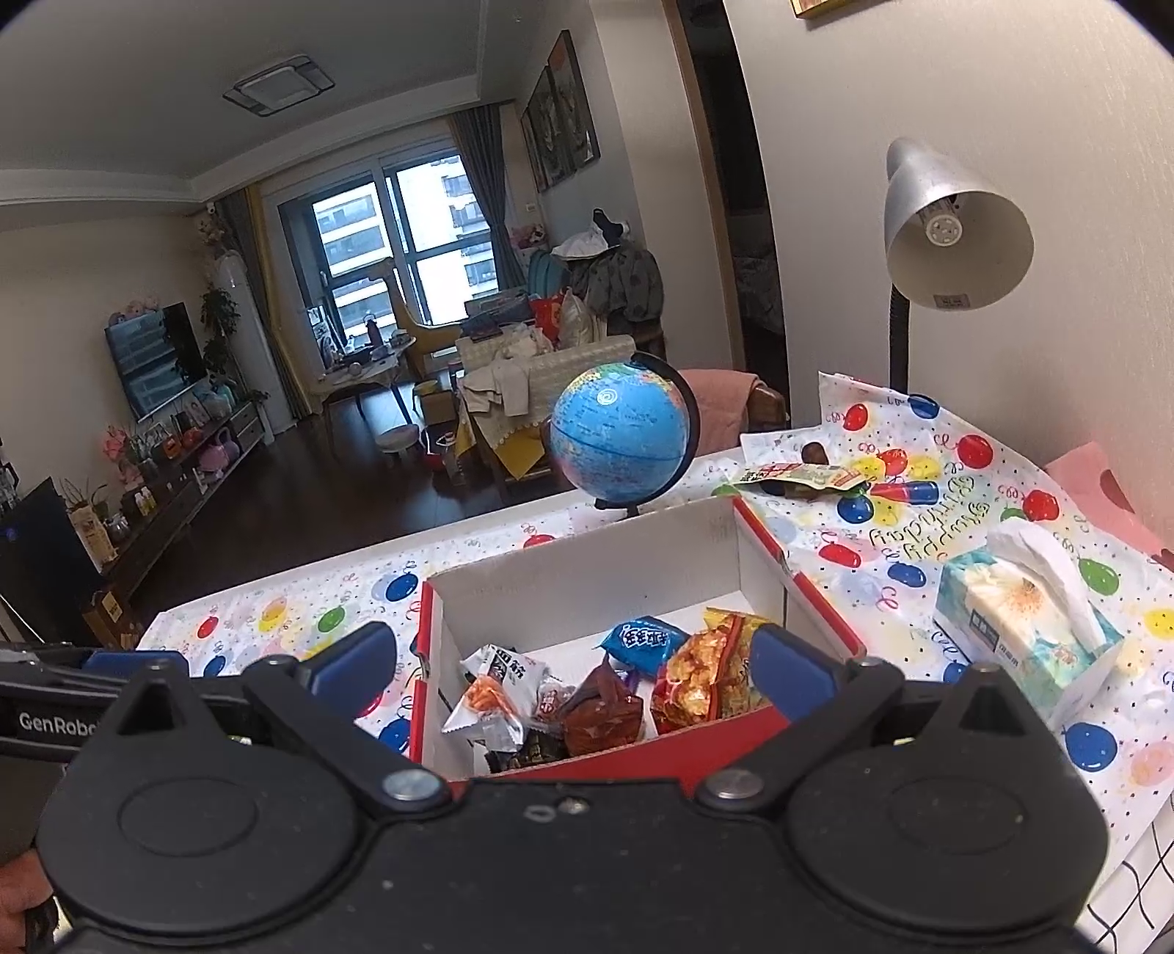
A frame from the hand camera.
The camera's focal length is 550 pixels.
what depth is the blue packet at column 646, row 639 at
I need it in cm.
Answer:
42.8 cm
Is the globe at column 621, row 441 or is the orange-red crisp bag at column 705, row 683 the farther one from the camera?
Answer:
The globe
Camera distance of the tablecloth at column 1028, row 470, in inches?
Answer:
17.6 in
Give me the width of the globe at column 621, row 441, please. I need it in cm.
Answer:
15.5 cm
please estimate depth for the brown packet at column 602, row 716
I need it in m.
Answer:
0.313 m
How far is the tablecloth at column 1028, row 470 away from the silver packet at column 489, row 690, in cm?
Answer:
58.4 cm
